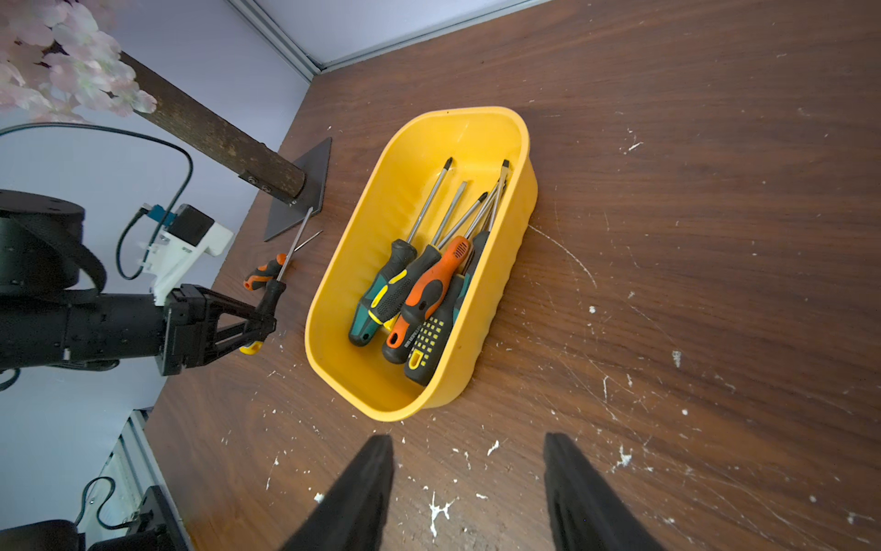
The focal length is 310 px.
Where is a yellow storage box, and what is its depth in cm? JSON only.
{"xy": [482, 136], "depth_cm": 29.3}
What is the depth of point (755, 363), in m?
0.179
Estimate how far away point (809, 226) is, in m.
0.188
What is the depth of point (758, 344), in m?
0.181
